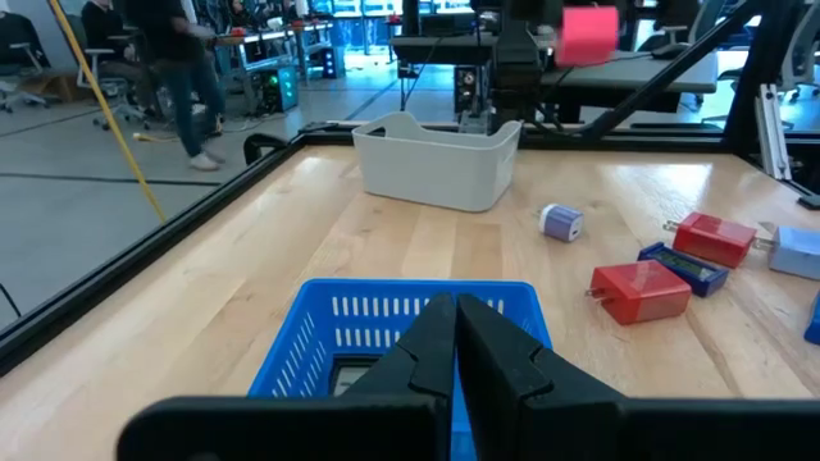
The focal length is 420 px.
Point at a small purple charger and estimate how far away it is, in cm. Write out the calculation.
Pixel: (561, 218)
Opposite edges: (541, 216), (580, 229)
Span in the image = sqrt((580 - 541)**2 + (229 - 216)**2) = 41 px
Actual span ~ 4.2 cm
Depth = focal length * actual span / span in the image = 420 * 4.2 / 41 = 43.0 cm
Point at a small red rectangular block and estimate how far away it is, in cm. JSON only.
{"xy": [645, 293], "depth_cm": 31.2}
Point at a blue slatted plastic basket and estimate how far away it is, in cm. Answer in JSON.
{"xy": [351, 314], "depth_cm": 28.6}
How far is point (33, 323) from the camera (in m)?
0.324
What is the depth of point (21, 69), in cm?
471.2
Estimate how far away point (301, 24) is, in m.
4.474
